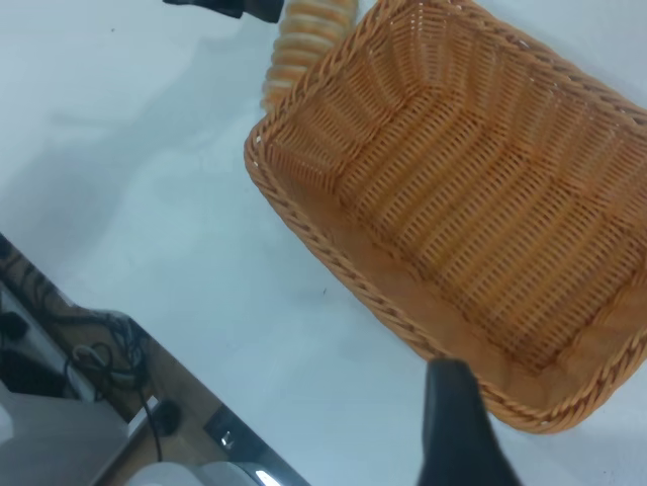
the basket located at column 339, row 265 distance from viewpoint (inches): 16.2
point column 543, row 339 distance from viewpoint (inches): 17.1
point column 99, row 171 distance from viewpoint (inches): 23.6
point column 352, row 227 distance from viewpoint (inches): 18.9
